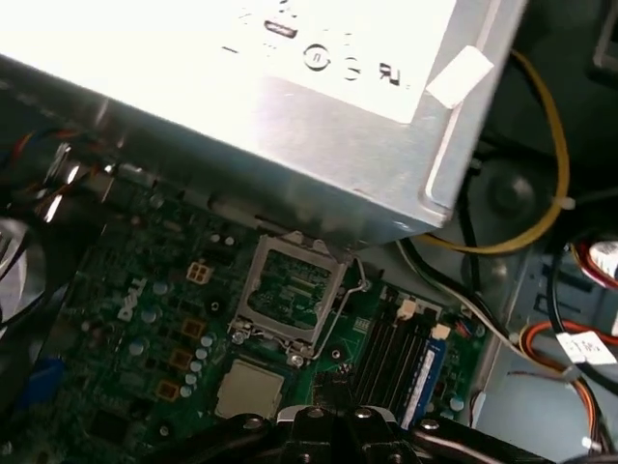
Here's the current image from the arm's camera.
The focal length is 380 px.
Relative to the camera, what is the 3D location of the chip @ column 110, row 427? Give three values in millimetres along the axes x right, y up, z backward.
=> (-111, -107, -213)
